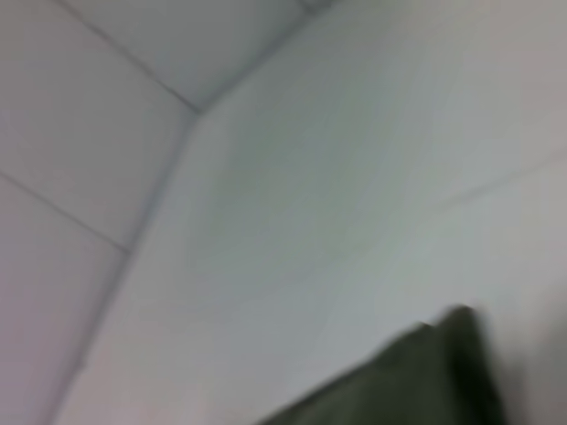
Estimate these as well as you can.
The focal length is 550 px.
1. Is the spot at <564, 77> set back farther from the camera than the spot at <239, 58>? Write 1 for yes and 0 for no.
0
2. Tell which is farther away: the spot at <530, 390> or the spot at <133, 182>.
The spot at <133, 182>
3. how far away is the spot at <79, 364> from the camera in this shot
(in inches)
35.8 inches
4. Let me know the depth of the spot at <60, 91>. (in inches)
40.7 inches
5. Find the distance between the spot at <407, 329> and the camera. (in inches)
14.6 inches
